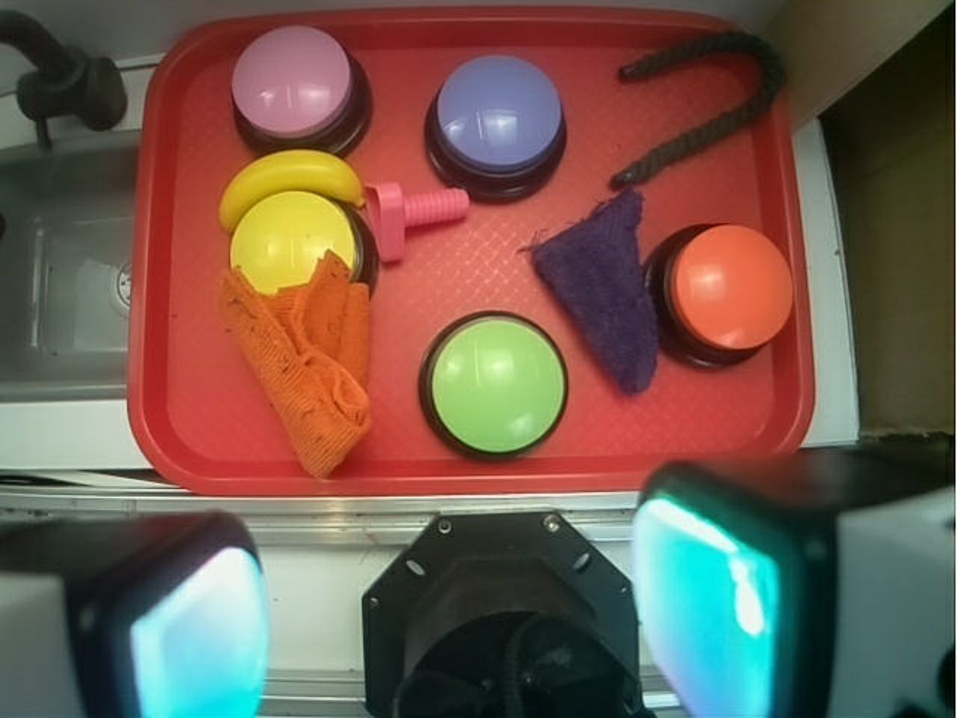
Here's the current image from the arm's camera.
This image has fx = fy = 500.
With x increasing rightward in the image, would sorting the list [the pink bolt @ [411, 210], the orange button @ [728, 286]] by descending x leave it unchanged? No.
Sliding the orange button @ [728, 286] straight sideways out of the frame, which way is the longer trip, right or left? Left.
